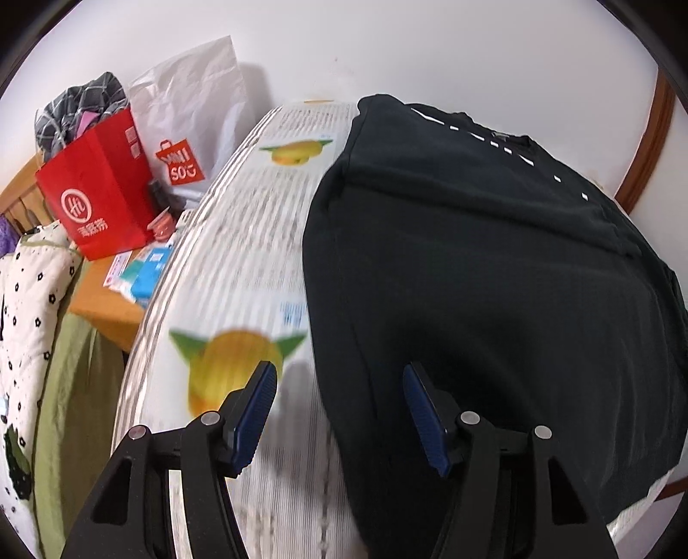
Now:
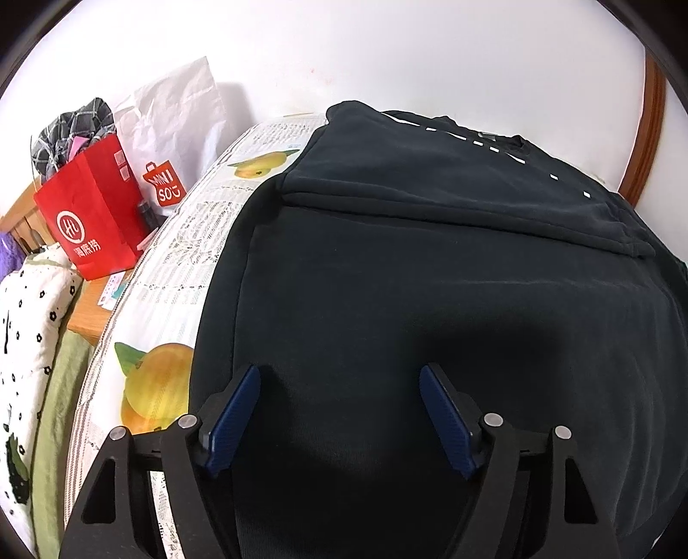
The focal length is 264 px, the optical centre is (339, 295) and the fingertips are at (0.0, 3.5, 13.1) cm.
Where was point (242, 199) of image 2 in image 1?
[283, 185]
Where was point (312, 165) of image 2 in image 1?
[366, 153]
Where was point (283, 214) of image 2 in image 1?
[345, 193]
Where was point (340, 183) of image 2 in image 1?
[393, 170]
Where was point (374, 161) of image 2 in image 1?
[415, 153]
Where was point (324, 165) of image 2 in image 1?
[376, 154]
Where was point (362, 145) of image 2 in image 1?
[404, 141]
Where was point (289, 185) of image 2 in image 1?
[352, 170]
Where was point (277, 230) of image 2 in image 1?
[348, 207]
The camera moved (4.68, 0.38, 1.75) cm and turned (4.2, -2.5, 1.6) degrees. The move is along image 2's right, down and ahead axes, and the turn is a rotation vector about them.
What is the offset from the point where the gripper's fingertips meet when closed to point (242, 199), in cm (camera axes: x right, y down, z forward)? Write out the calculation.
Match in image 1: (283, 185)
Lens distortion: too large to triangulate
Estimated depth ≈ 22.2 cm
Right of the camera ≈ -9.0 cm
Down from the camera ≈ -9.0 cm
Offset = (right, down, depth) − fingertips = (-9.0, -9.0, 22.2) − (0.0, 3.5, 13.1) = (-9.0, -12.5, 9.1) cm
Is that point where the fingertips would close? no
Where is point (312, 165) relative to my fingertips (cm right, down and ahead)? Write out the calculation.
Match in image 1: (366, 153)
Lens distortion: significant, but it mostly cancels in the depth
With the camera's turn undone = (366, 153) rotated by (-4.2, 2.5, -1.6) degrees = (373, 176)
Disparity in x = 373 − 312 = 61 px
Pixels from centre = 373 − 339 = 34 px
Depth = (focal length × move right − pixels from centre × move ahead) ÷ disparity = (264 × 4.68 − 34 × 1.75) ÷ 61 = (1235.52 − 59.5) ÷ 61 = 1176.02 ÷ 61 = 19.3 cm
Right of the camera ≈ -2.1 cm
Down from the camera ≈ -10.5 cm
Offset = (right, down, depth) − fingertips = (-2.1, -10.5, 19.3) − (0.0, 3.5, 13.1) = (-2.1, -14.0, 6.2) cm
Is that point where the fingertips would close? no
